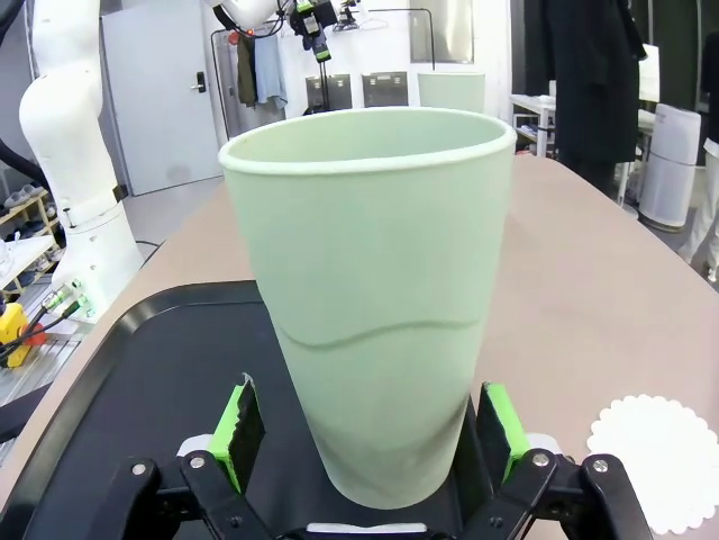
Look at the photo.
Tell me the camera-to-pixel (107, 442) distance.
203 mm.
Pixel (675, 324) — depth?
257 mm.
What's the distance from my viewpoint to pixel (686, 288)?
295 mm.
